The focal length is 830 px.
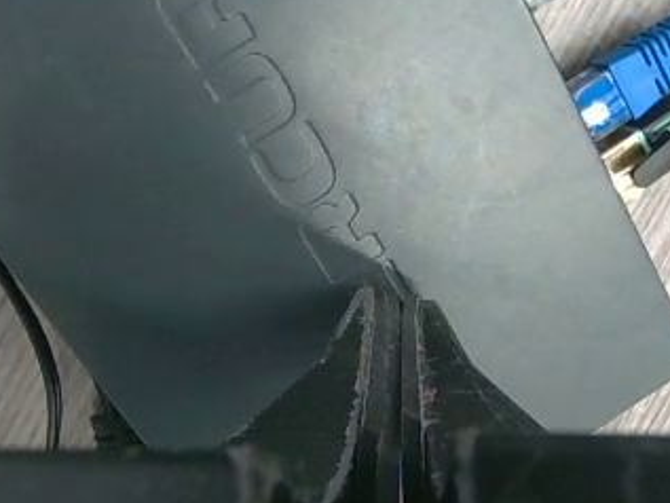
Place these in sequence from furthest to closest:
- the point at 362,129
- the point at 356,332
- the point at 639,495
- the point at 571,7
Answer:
the point at 571,7, the point at 362,129, the point at 356,332, the point at 639,495

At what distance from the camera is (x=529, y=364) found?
6.33 inches

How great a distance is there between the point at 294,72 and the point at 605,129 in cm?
6.4

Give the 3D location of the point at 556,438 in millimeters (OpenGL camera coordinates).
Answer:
(9, -8, -34)

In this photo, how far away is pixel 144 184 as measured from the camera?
14.1 cm

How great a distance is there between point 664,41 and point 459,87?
4.7cm

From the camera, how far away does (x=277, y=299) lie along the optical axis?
0.150 m

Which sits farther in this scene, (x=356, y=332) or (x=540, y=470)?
(x=356, y=332)

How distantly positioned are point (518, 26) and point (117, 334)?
88 mm

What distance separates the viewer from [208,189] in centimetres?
14.3

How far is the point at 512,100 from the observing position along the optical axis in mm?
147

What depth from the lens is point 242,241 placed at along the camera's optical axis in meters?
0.146

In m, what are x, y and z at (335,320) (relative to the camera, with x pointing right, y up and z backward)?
(0.000, -0.012, -0.152)

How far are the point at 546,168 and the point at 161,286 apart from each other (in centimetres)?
7.2

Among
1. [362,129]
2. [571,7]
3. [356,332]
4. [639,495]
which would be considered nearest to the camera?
[639,495]

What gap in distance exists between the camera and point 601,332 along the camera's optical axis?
0.162 m

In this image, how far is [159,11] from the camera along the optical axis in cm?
13.5

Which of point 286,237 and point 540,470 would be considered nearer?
point 540,470

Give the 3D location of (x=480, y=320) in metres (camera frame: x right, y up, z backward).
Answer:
(0.028, -0.013, -0.157)

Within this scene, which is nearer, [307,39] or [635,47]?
[307,39]

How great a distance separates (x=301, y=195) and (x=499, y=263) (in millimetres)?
40

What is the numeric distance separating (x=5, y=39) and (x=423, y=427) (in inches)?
3.63

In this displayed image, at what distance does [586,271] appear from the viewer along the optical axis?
0.158 m
